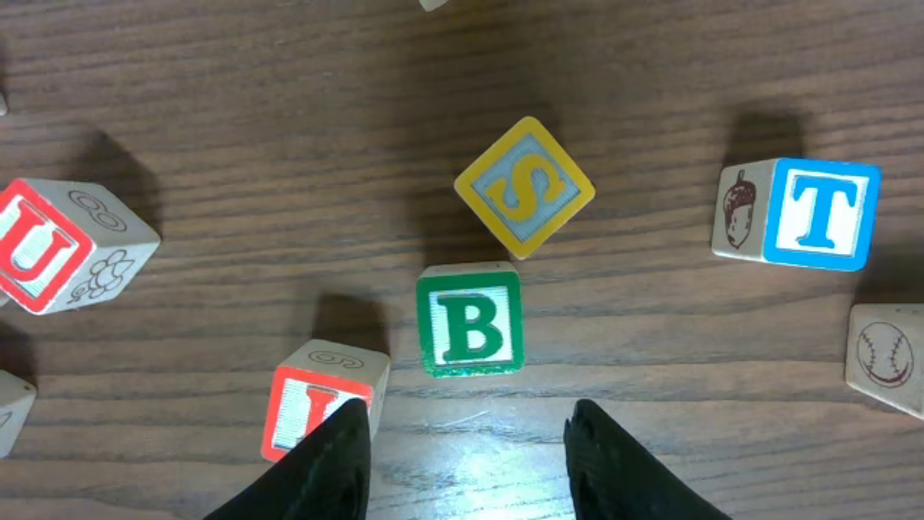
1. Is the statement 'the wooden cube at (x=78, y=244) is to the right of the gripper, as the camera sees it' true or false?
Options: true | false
false
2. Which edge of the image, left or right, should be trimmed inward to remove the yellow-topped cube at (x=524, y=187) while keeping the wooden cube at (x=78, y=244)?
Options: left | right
right
